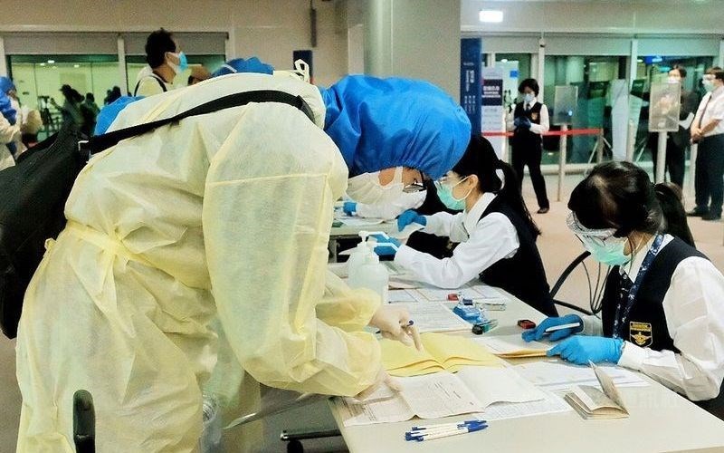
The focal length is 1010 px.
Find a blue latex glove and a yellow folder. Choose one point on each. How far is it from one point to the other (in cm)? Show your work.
Blue latex glove: at (588, 350), depth ≈ 222.4 cm
Yellow folder: at (434, 355), depth ≈ 221.5 cm
Difference across the image ≈ 33.8 cm
Depth difference = 222.4 - 221.5 = 0.9 cm
Distance = √(difference across the image² + depth difference²) = √(33.8² + 0.9²) = 33.8 cm
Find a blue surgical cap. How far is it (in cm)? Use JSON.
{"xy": [395, 124], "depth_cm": 194.8}
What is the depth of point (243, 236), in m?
1.68
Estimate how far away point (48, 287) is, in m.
1.73
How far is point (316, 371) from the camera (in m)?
1.78
